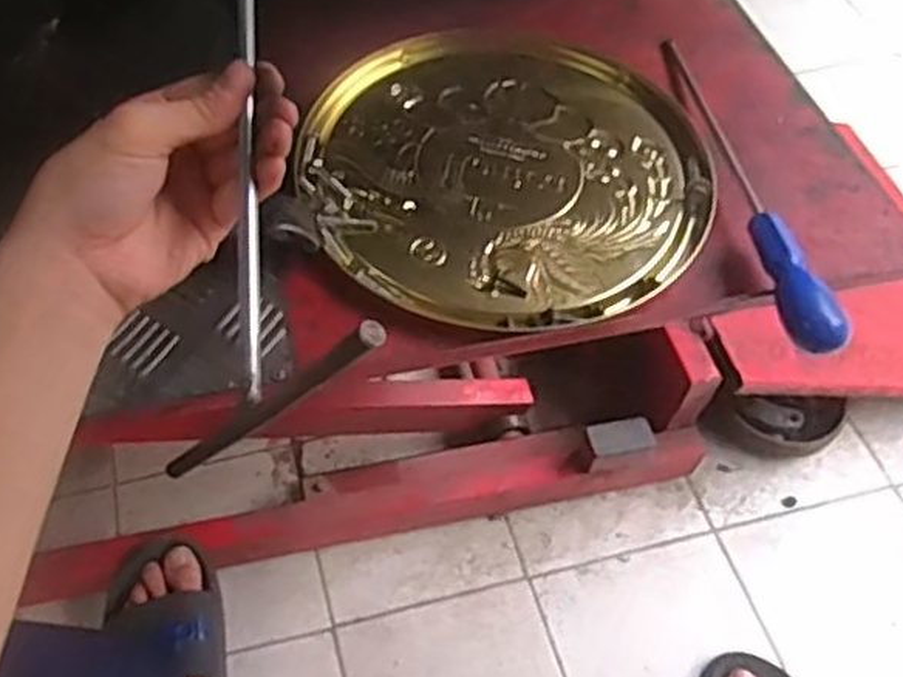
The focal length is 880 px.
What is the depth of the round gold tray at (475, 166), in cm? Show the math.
Edge pixels: (289, 177), (714, 177)
Actual size ≈ 28.5 cm
Apparent size = 714 - 289 = 425 px
Distance from the camera = focal length * actual size / apparent size = 880 * 28.5 / 425 = 59.0 cm
